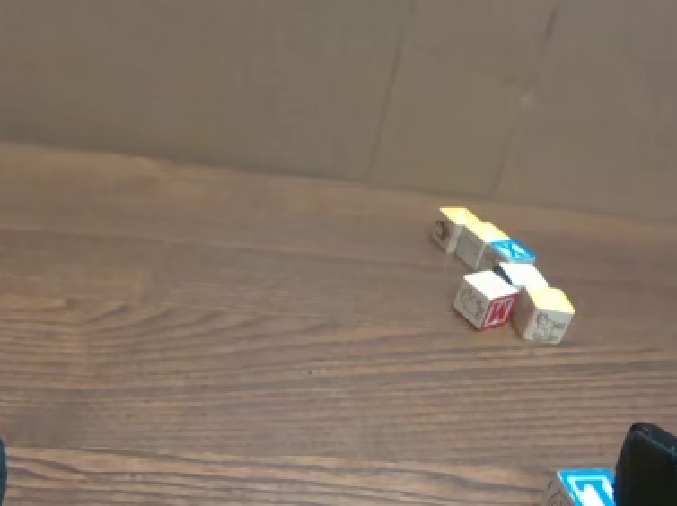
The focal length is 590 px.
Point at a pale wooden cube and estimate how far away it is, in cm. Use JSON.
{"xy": [545, 313], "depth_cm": 41.7}
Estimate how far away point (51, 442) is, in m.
0.287
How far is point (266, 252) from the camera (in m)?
0.477
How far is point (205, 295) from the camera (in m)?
0.415
